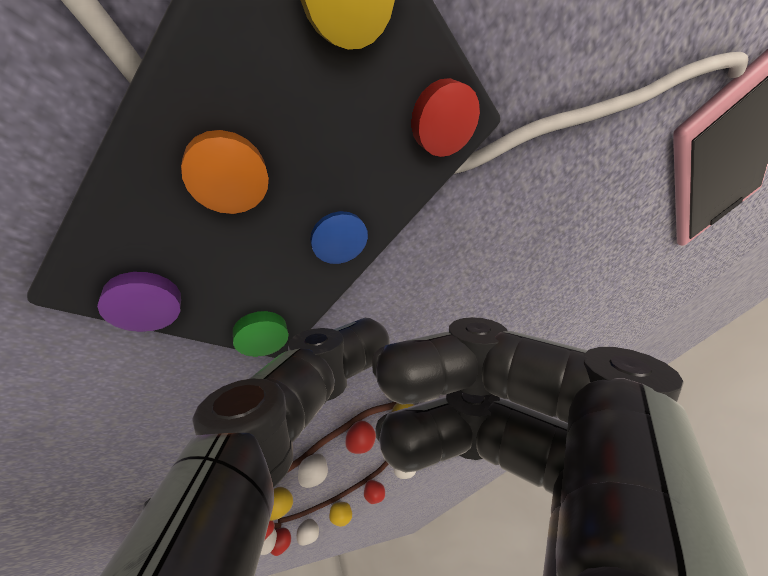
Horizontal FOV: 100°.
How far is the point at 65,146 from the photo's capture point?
10.2 cm

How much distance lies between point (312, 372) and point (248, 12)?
0.333ft

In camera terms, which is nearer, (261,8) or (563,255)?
(261,8)

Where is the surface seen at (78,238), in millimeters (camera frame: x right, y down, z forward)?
(-103, -17, 109)

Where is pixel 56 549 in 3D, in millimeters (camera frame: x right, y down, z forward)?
(-260, 207, 256)

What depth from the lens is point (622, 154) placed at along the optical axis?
7.82 inches

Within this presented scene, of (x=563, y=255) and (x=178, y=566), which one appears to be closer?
(x=178, y=566)

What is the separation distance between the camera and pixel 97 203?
0.342ft

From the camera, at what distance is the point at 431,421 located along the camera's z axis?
9.0cm

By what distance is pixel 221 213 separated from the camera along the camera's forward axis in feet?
0.397

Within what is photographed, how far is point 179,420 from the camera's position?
0.208 m

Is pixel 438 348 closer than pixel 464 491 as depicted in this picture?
Yes

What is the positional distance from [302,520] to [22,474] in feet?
1.121

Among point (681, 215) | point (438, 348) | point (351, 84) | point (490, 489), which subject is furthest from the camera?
point (490, 489)

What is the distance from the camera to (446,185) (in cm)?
16.5

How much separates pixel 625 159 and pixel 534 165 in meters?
0.074

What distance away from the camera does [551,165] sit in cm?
18.3

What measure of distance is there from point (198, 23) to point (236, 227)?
0.062 metres

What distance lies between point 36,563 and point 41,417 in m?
0.206

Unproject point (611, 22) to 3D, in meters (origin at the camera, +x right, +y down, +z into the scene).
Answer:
(0.099, -0.116, 0.141)

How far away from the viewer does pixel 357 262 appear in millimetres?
161

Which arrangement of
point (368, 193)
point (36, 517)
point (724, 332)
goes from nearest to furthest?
point (368, 193) → point (36, 517) → point (724, 332)

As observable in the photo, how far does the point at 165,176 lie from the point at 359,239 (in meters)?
0.074
